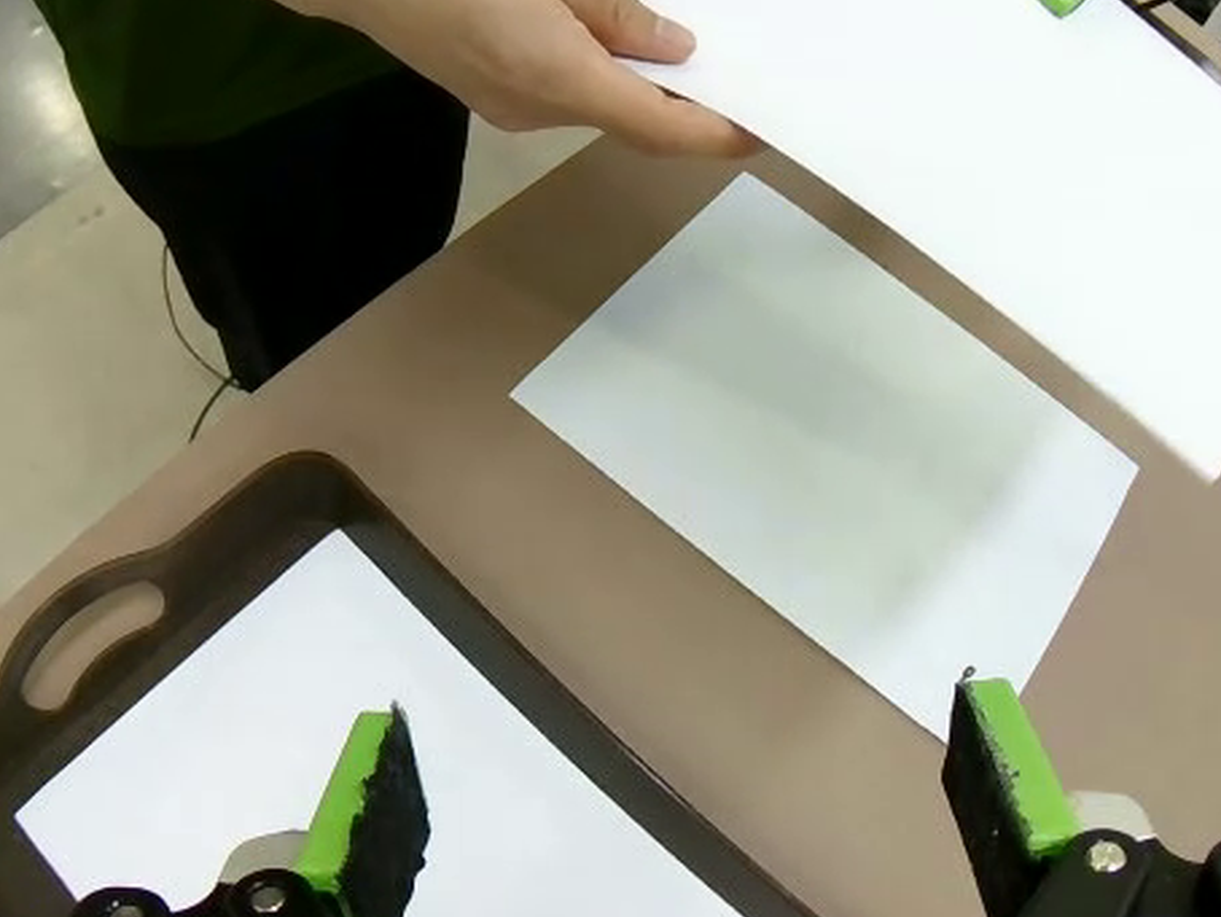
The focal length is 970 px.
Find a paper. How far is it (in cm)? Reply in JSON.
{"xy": [813, 428], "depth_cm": 50.1}
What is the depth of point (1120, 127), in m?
0.332
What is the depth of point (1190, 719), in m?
0.460
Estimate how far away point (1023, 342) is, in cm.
55.1
